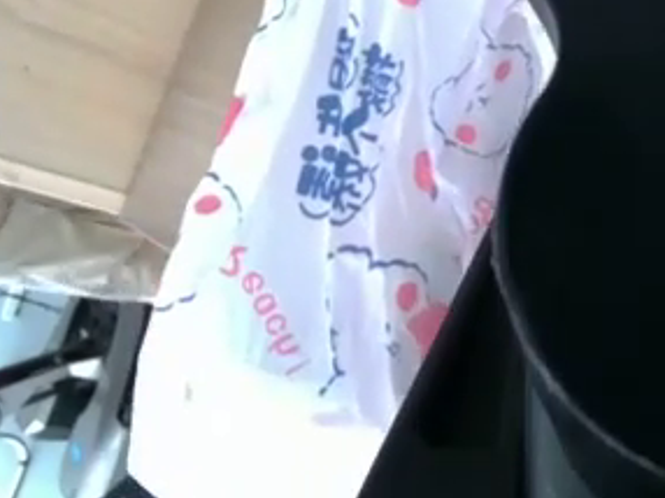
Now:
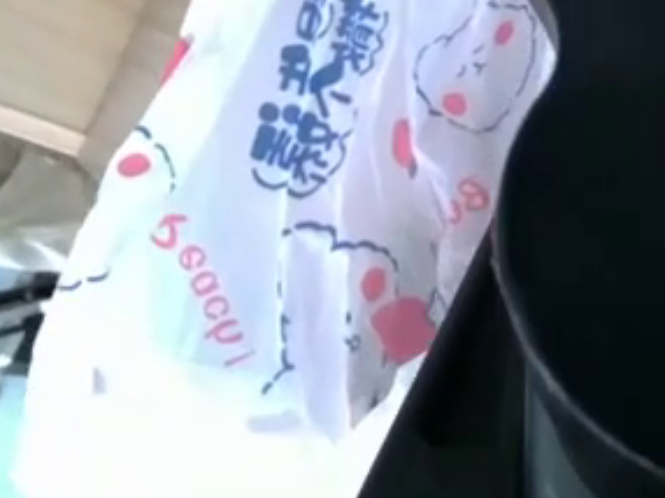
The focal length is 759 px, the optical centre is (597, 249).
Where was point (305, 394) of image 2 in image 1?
[356, 395]
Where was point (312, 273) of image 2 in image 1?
[354, 290]
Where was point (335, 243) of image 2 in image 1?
[372, 262]
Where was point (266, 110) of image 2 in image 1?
[307, 152]
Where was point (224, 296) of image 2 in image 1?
[281, 314]
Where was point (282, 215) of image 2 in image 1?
[326, 241]
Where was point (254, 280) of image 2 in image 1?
[306, 298]
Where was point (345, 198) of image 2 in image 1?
[377, 223]
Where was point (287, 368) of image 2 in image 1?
[338, 374]
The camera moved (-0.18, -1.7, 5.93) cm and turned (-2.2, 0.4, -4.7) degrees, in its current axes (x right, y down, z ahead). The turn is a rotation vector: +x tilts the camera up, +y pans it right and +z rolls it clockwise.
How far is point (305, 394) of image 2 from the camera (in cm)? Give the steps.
Match in image 1: (356, 395)
Lens distortion: small
Without the rotation = (356, 395) rotated by (2.2, -0.4, 4.7) degrees = (342, 345)
Parallax in y = 345 - 394 = -49 px
Pixels from centre = 345 - 249 = 96 px
Depth = (focal length * move down - pixels from centre * move ahead) / parallax = (759 * (-1.7) - 96 * 5.93) / (-49) = (-1290.3 - 569.28) / (-49) = -1859.58 / (-49) = 38.0 cm
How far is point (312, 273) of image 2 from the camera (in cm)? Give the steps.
Match in image 1: (354, 290)
Lens distortion: small
Without the rotation = (354, 290) rotated by (2.2, -0.4, 4.7) degrees = (347, 241)
Parallax in x = 347 - 312 = 35 px
Pixels from centre = 347 - 597 = -250 px
Depth = (focal length * move right - pixels from centre * move ahead) / parallax = (759 * (-0.18) - (-250) * 5.93) / 35 = (-136.62 - (-1482.5)) / 35 = 1345.88 / 35 = 38.5 cm
